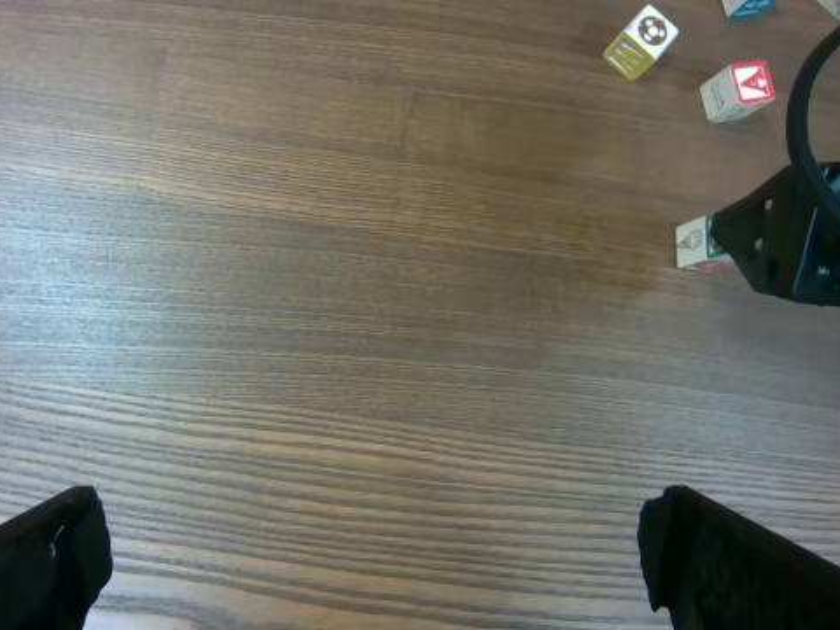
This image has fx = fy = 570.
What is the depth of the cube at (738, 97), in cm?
41.7
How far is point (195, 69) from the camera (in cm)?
37.1
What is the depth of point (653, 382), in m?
0.387
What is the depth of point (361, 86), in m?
0.385
